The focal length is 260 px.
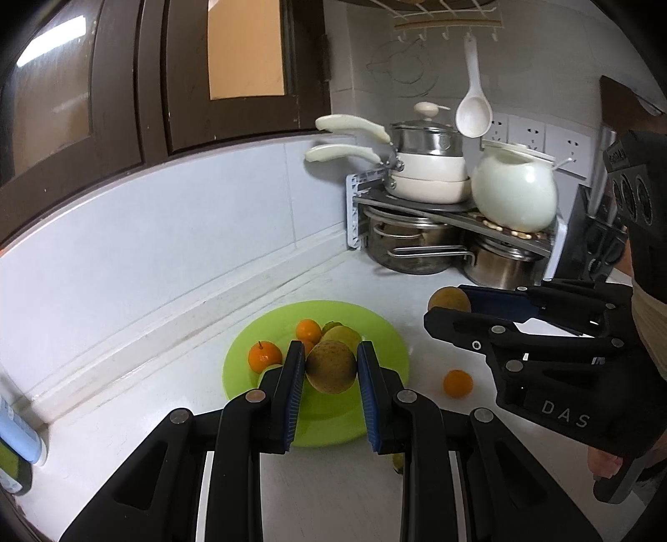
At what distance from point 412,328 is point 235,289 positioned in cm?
27.7

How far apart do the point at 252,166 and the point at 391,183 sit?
240 millimetres

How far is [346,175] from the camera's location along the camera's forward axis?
0.498 m

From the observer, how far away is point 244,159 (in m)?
0.333

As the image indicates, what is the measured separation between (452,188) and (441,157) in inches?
2.20

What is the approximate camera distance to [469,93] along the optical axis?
1.030ft

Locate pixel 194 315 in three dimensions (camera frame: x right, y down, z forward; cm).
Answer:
(-20.7, 4.9, 34.6)

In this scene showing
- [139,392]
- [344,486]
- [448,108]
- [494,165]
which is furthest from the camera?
[448,108]

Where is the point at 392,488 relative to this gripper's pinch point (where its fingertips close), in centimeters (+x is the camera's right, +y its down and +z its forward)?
(5.5, 14.9, 3.9)

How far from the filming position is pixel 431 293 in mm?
415

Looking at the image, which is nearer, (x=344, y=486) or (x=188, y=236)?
(x=344, y=486)

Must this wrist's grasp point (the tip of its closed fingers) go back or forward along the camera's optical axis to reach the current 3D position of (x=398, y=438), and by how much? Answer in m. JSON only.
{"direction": "back", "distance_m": 0.066}

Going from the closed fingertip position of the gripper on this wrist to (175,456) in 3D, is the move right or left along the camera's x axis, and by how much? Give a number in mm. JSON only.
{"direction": "left", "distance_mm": 42}

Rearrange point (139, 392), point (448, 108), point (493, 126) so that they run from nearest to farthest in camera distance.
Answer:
point (139, 392)
point (448, 108)
point (493, 126)

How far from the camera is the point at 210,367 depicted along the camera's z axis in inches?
11.90

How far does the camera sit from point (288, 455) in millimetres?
206

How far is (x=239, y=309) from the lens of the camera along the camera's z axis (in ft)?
1.327

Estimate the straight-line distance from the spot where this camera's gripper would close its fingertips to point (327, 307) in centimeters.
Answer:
24.0

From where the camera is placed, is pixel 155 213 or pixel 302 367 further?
pixel 155 213

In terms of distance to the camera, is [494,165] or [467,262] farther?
[467,262]

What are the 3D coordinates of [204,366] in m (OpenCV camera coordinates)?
(-0.170, 0.112, 0.303)

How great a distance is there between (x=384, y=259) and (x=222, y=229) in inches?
11.57

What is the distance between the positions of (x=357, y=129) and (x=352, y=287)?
0.885 feet

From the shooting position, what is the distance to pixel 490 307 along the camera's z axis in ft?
0.441

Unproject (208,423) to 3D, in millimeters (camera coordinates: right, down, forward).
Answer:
(-40, 46, 67)

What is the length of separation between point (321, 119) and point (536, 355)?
1.311 ft

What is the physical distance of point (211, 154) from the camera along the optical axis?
0.298 m
